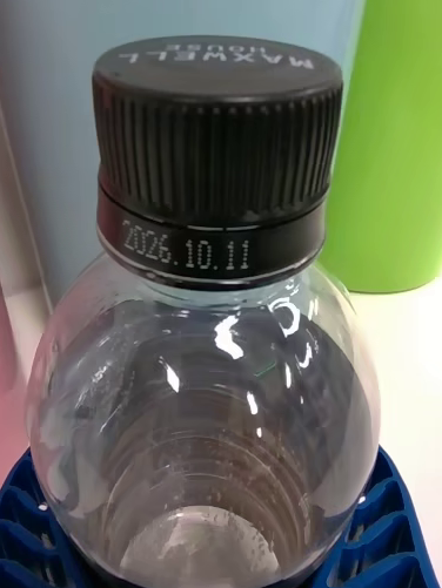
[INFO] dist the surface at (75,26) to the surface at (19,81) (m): 0.036
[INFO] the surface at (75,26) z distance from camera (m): 0.134
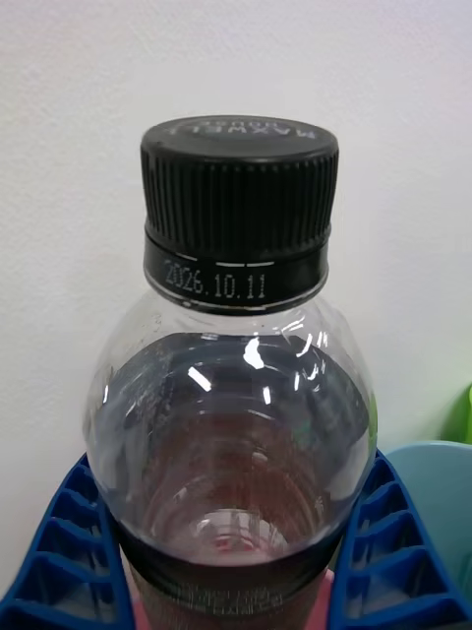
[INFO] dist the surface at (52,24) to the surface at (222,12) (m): 0.080
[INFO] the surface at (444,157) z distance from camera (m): 0.271
